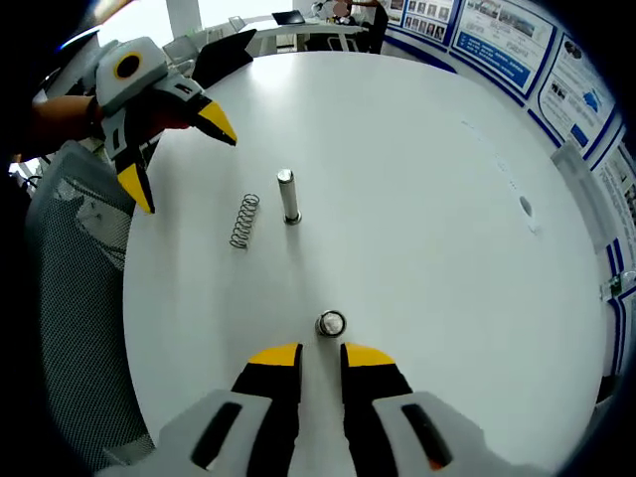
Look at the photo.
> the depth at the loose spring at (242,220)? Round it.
Approximately 7 in.
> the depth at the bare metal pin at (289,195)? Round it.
Approximately 6 in.
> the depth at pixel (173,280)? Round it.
Approximately 6 in.
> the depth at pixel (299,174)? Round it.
Approximately 8 in.
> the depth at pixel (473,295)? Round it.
Approximately 7 in.
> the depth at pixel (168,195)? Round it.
Approximately 8 in.
